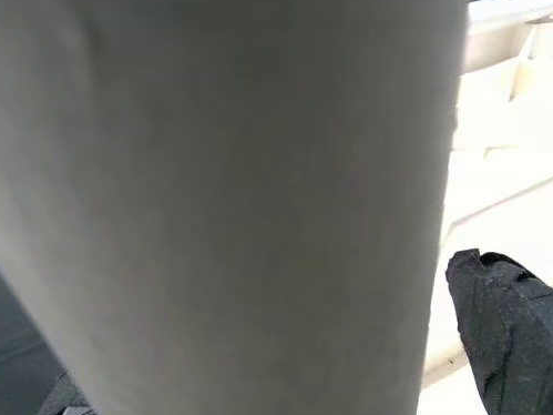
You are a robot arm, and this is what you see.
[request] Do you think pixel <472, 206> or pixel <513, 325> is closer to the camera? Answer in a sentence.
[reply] It looks like pixel <513, 325> is nearer.
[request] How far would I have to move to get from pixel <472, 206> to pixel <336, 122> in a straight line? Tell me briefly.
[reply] About 17.3cm apart.
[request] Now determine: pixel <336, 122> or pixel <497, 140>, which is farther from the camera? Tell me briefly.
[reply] Probably pixel <497, 140>.
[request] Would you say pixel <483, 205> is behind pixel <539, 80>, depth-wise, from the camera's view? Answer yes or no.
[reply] No
